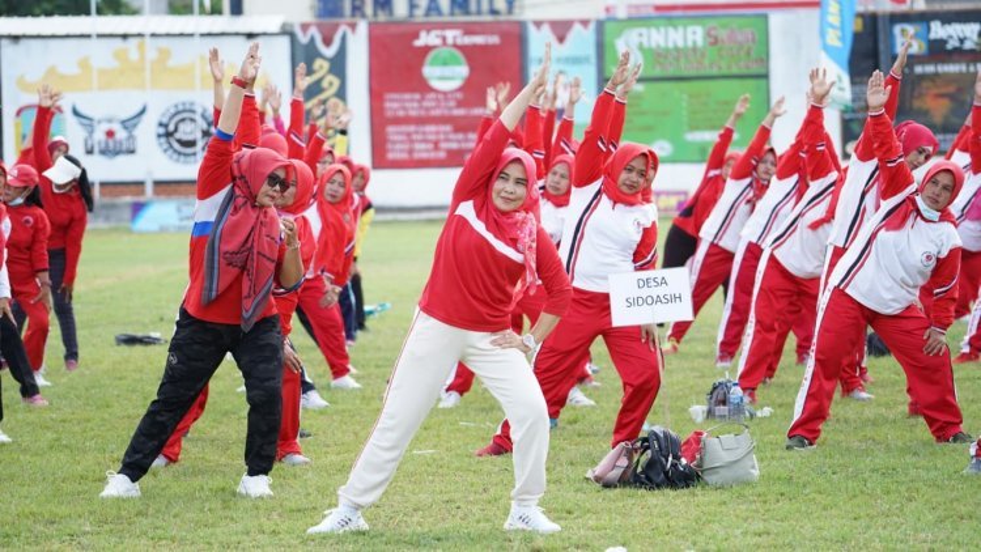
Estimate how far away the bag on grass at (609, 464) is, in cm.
1739.8
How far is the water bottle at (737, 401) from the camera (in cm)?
2198.8
